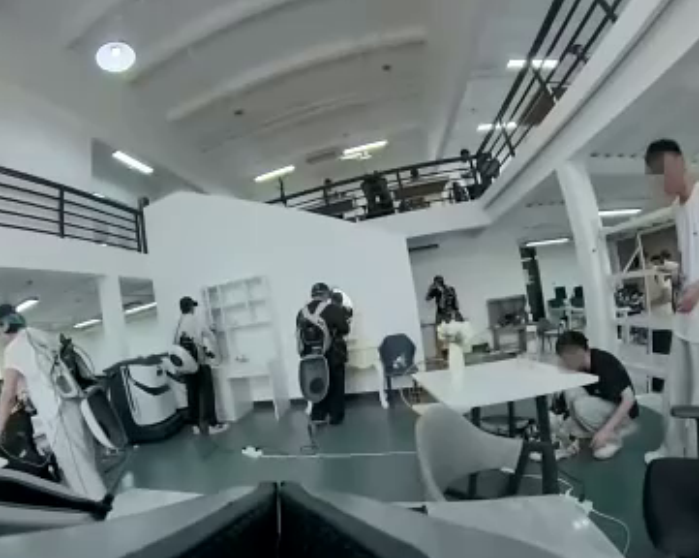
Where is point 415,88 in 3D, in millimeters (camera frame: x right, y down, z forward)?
(1696, -4535, 6779)

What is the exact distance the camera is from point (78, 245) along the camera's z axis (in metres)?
2.90

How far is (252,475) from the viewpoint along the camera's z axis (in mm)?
1987

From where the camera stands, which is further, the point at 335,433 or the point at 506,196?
the point at 506,196

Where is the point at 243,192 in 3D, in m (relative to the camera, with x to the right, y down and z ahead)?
(-3.072, -2.679, 8.428)

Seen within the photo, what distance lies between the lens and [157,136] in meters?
5.42

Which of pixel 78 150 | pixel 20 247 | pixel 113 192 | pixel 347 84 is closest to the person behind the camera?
pixel 20 247

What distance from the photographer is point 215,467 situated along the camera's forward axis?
2103 mm

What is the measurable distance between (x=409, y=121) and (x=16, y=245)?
8748mm

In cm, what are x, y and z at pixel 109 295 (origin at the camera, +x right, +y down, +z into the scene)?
(-333.1, 9.7, 325.8)

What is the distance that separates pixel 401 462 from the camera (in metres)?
2.09

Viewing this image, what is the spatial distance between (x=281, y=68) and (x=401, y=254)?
15.129 ft

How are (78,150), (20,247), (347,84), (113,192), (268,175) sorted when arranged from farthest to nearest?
(268,175), (347,84), (113,192), (78,150), (20,247)

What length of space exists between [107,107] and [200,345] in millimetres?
4968

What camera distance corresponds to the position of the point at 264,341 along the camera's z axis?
12.461 feet

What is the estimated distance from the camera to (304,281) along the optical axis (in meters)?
3.92

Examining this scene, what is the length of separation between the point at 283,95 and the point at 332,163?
8.438 feet

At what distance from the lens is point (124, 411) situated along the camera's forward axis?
8.213 ft

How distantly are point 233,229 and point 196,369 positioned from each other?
6.723 feet

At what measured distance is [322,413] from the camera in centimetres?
315.4

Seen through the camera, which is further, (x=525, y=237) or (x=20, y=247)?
(x=525, y=237)

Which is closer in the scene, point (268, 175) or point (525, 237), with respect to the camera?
point (525, 237)

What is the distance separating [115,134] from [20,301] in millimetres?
3524
